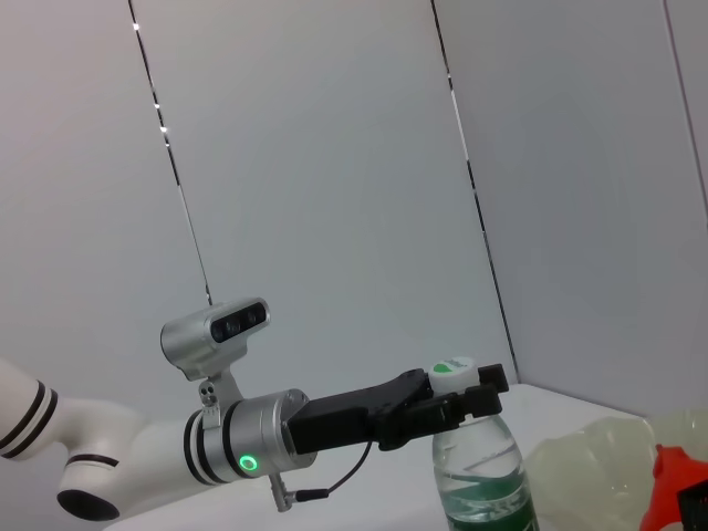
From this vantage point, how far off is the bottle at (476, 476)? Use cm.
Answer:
43.5 cm
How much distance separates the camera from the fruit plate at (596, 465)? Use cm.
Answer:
58.0 cm
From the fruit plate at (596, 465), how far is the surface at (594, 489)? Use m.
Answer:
0.023 m
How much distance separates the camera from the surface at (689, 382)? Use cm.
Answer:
67.1 cm
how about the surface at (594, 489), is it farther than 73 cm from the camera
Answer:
no
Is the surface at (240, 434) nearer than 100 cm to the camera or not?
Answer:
yes
